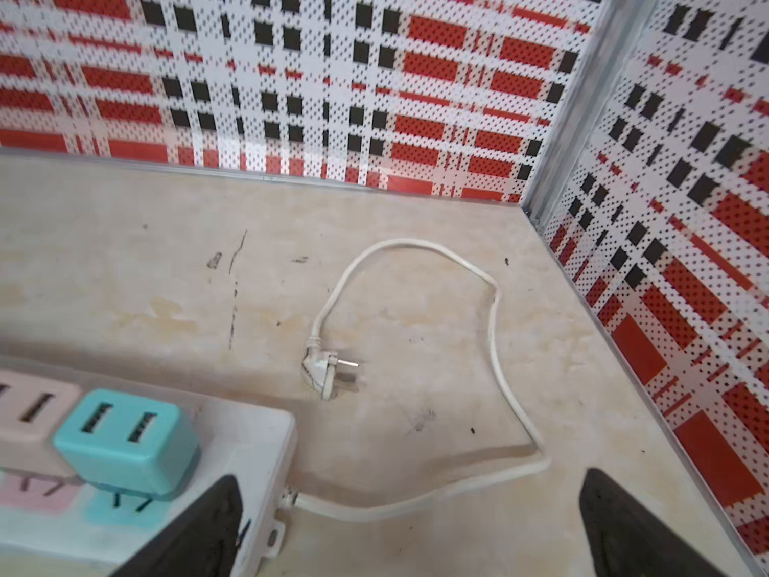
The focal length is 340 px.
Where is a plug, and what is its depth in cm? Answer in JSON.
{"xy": [9, 414], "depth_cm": 13.5}
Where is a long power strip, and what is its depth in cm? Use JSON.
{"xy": [78, 522], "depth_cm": 15.3}
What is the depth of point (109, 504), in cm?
15.8
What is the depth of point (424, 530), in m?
0.202
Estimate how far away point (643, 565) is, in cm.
7.1
